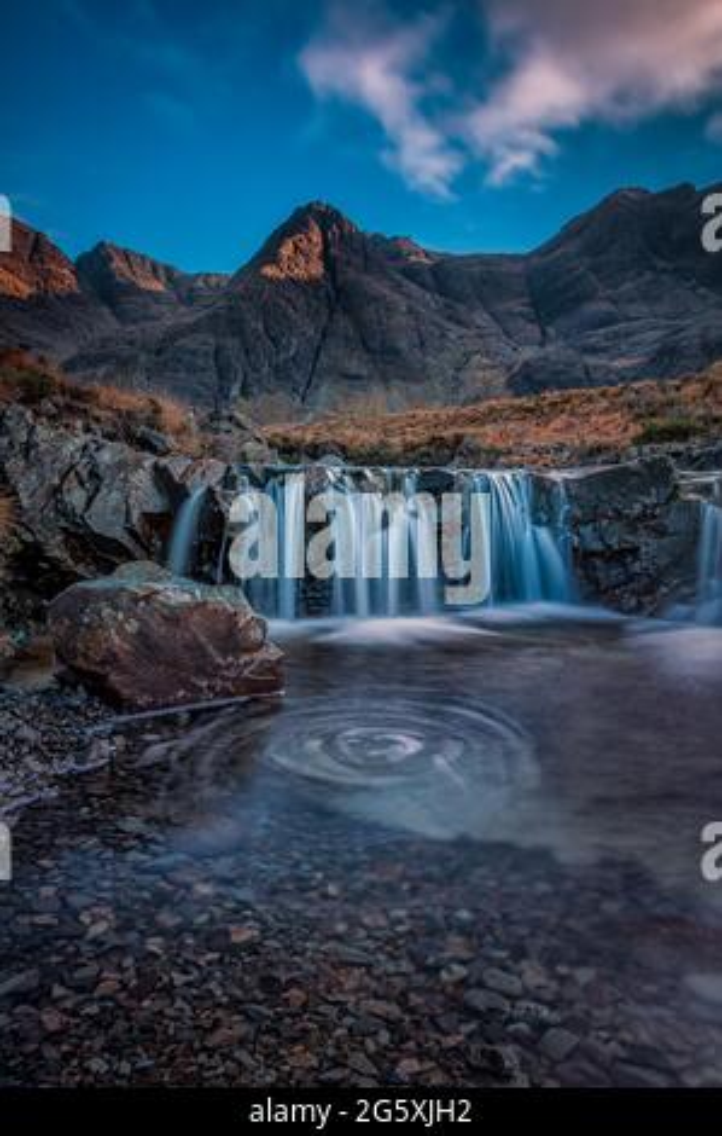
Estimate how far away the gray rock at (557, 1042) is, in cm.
289.1
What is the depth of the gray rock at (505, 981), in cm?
327.0
